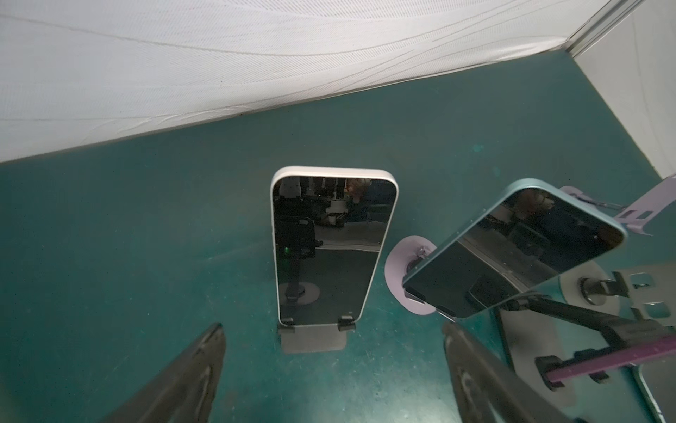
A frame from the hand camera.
[request] In this shot, which object is farther from the gripper's fingertips, the black stand at column 314, row 340 or the lilac round-based stand at column 397, row 263?
[reply] the lilac round-based stand
[request] Which side of the image would the teal-rimmed phone at column 512, row 249 move toward on its way to the lilac round-based stand at column 397, row 263, the left or the right?
[reply] left
[request] If the robot picked up the black stand at column 314, row 340 and carried it over to the teal-rimmed phone at column 512, row 249, would it move up or down in the image?
[reply] up
[request] With respect to the camera, is the teal-rimmed phone at column 512, row 249 moved farther or closer when it's brought to the lilac round-based stand at column 397, row 263?
[reply] farther
